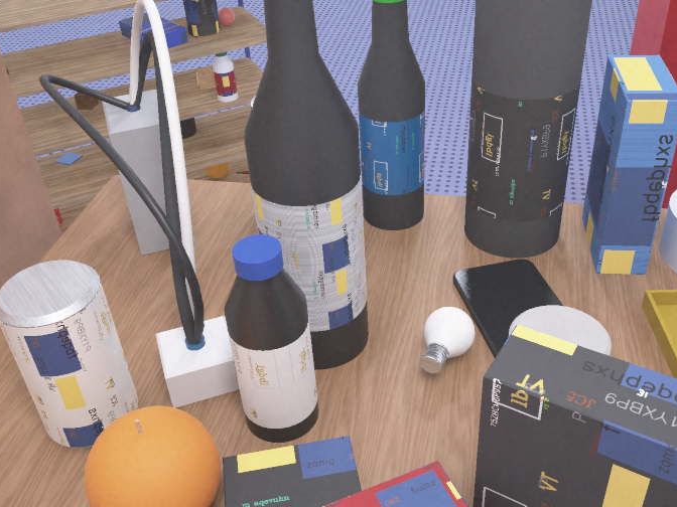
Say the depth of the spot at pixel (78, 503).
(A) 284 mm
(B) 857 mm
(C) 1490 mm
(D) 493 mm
(D)
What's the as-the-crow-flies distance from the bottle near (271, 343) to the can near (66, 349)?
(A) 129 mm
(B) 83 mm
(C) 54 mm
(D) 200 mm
(A)
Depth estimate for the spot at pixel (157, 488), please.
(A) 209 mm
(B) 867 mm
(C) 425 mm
(C)
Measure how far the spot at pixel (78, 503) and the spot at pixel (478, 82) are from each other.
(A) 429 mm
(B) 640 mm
(A)
